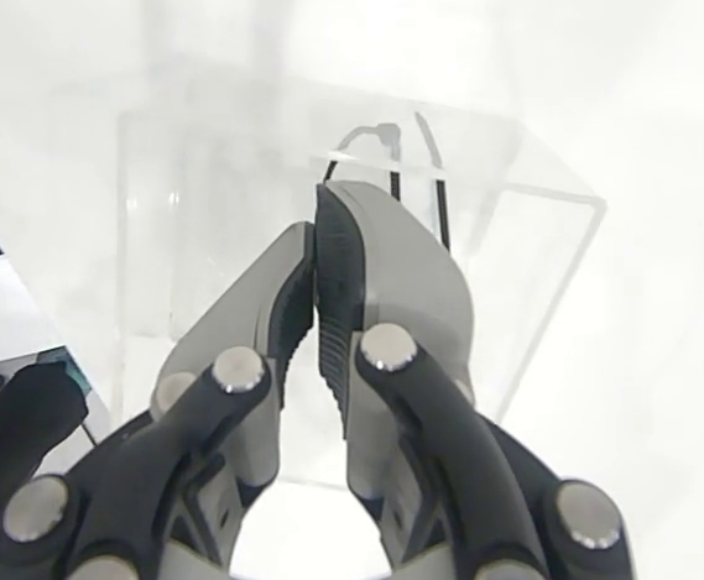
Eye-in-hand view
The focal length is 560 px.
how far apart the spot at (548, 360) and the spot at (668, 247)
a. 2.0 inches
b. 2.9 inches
a. 2.0 inches
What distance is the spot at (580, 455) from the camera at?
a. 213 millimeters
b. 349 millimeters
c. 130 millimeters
a. 213 millimeters
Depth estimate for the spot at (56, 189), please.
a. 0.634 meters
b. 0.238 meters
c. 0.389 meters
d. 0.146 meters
d. 0.146 meters
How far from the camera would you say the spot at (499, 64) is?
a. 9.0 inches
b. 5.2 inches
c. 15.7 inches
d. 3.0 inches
b. 5.2 inches
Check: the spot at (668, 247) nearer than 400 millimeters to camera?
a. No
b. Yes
b. Yes
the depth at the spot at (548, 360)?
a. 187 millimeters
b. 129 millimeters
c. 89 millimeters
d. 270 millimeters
a. 187 millimeters
